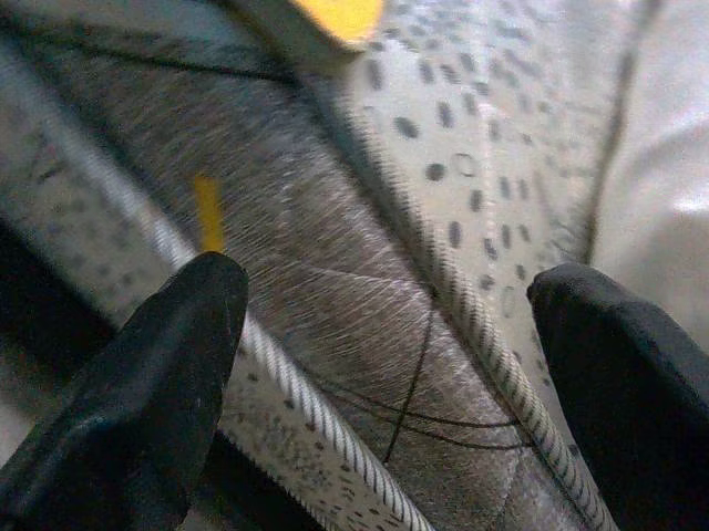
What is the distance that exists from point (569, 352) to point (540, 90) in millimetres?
146

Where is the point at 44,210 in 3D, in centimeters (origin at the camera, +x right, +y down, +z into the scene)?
(-11.5, -1.9, 16.4)

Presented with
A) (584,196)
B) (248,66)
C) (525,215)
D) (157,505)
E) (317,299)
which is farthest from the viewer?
(584,196)

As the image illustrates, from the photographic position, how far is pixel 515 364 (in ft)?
0.468

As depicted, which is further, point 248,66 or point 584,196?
point 584,196

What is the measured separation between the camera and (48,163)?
5.35 inches

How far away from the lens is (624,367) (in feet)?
0.224

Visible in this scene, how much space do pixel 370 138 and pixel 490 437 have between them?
10.4 centimetres

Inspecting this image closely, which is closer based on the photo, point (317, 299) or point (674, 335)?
point (674, 335)

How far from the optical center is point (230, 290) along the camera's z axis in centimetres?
9.1

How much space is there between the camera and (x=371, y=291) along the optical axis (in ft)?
0.416

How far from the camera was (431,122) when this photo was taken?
0.436 ft

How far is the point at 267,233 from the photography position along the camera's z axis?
4.90 inches

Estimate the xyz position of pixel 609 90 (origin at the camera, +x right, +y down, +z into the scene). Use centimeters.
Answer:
(15.3, -10.4, 27.1)

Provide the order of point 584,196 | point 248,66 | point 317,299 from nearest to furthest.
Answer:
point 248,66 < point 317,299 < point 584,196

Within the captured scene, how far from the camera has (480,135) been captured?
0.493 ft

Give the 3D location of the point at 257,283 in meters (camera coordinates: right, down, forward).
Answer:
(-0.030, 0.007, 0.137)

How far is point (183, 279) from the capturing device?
83 mm

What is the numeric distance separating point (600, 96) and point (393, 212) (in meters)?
0.206

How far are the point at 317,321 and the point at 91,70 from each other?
89 mm

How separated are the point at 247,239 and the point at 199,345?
5.9cm

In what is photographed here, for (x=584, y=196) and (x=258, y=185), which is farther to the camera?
(x=584, y=196)

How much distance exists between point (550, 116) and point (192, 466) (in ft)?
0.633
